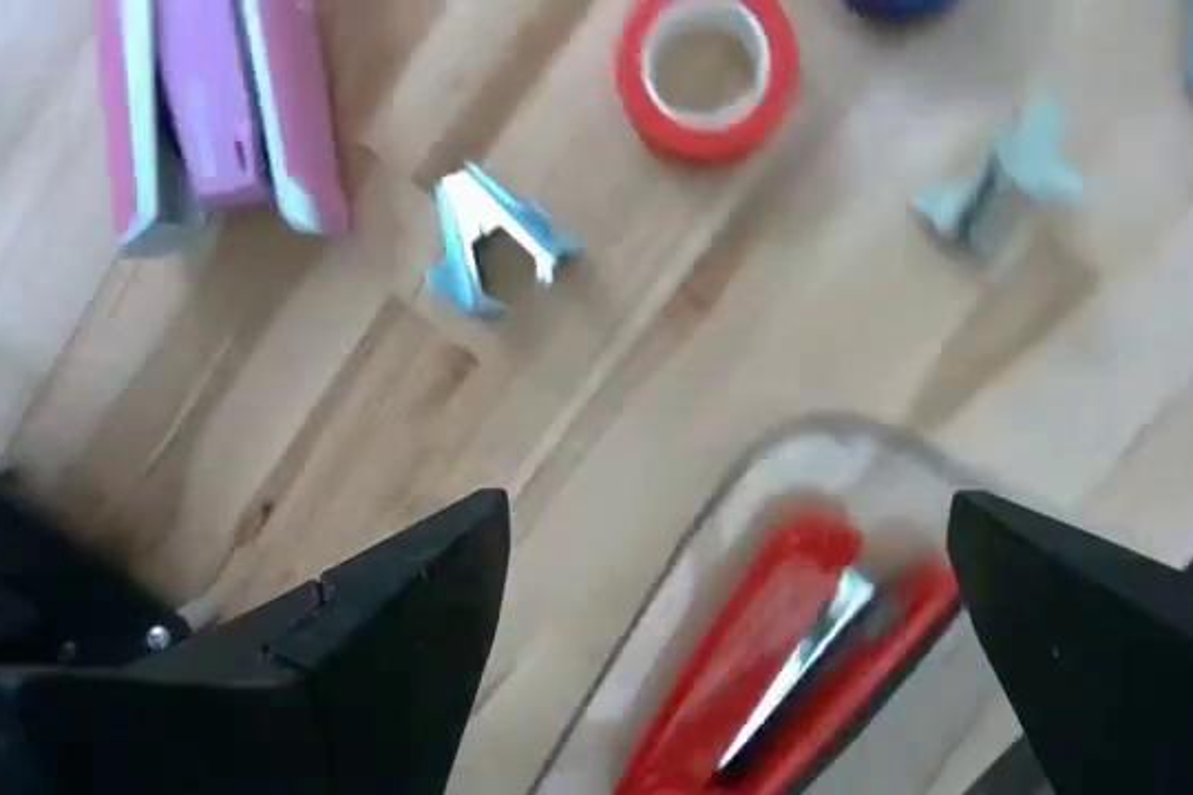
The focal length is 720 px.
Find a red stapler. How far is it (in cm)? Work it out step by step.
Location: (818, 632)
Opposite edges: (707, 632), (857, 726)
Apparent size = √((857 - 707)² + (726 - 632)²) = 177 px
Actual size ≈ 6.3 cm
Depth = focal length · actual size / apparent size = 720 · 6.3 / 177 = 25.6 cm
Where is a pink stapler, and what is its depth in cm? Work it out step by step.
Location: (213, 91)
Opposite edges: (107, 129), (327, 107)
Apparent size = √((327 - 107)² + (129 - 107)²) = 221 px
Actual size ≈ 7.7 cm
Depth = focal length · actual size / apparent size = 720 · 7.7 / 221 = 25.1 cm
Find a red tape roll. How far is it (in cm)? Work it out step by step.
Location: (710, 140)
Opposite edges: (617, 82), (796, 82)
Apparent size = 796 - 617 = 179 px
Actual size ≈ 6.2 cm
Depth = focal length · actual size / apparent size = 720 · 6.2 / 179 = 24.9 cm
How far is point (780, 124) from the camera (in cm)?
27.1
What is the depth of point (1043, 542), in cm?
8.4
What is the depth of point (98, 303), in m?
0.294
